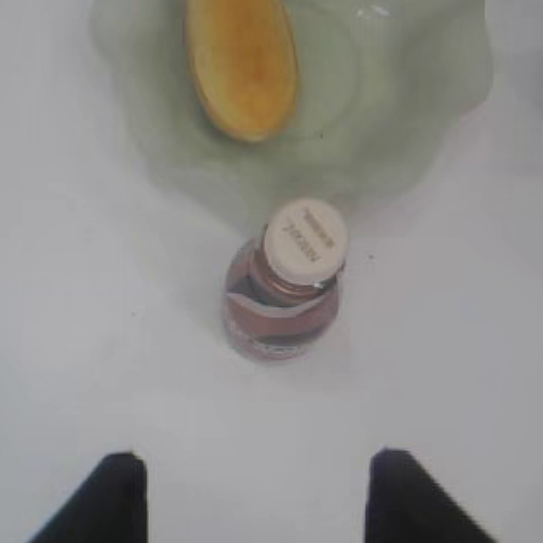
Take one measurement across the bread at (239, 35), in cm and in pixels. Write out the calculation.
Actual size ≈ 5.6 cm
Opposite edges: (186, 44), (289, 28)
Apparent size = sqrt((289 - 186)^2 + (44 - 28)^2) = 104 px
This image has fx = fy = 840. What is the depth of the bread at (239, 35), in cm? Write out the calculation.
Depth = focal length * actual size / apparent size = 840 * 5.6 / 104 = 45.2 cm
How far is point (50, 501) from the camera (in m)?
0.450
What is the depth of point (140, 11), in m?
0.467
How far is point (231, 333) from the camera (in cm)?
44.6
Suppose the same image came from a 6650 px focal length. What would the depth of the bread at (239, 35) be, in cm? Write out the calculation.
Depth = focal length * actual size / apparent size = 6650 * 5.6 / 104 = 358.1 cm
